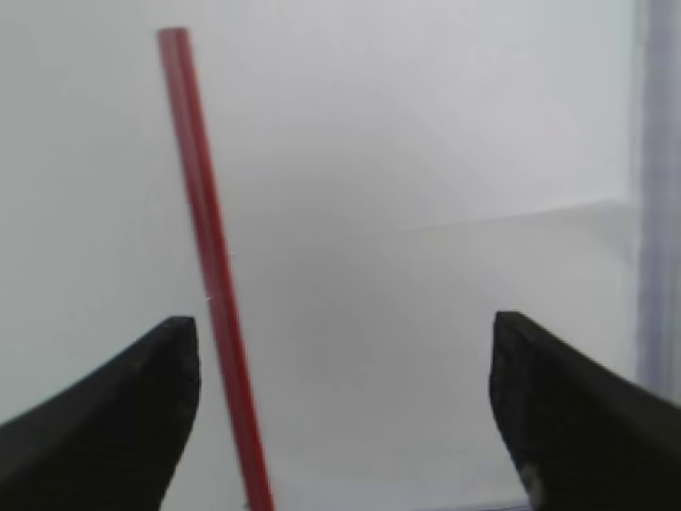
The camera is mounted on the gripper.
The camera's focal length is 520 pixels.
Depth reading at the spot at pixel <660, 365> (mm)? ~207 mm
Let me know the depth of the spot at pixel <259, 438>. Answer in mm. ~225 mm
i need the depth for the spot at pixel <582, 233>
Answer in mm. ~194 mm
